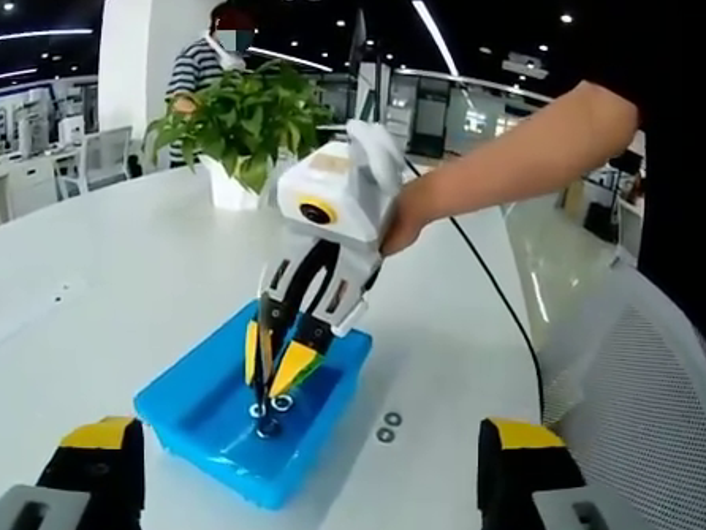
Between pixel (x=266, y=472) and pixel (x=586, y=253), the object deeper in the scene is pixel (x=586, y=253).
In this photo, of pixel (x=154, y=49) and pixel (x=413, y=437), the more distant one is pixel (x=154, y=49).
The range from the camera to pixel (x=296, y=480) is 19.0 cm.
Checking pixel (x=488, y=198) against pixel (x=312, y=143), the farther from the camera turns out to be pixel (x=312, y=143).
Pixel (x=154, y=49) and pixel (x=488, y=198) are 339.9 cm apart.
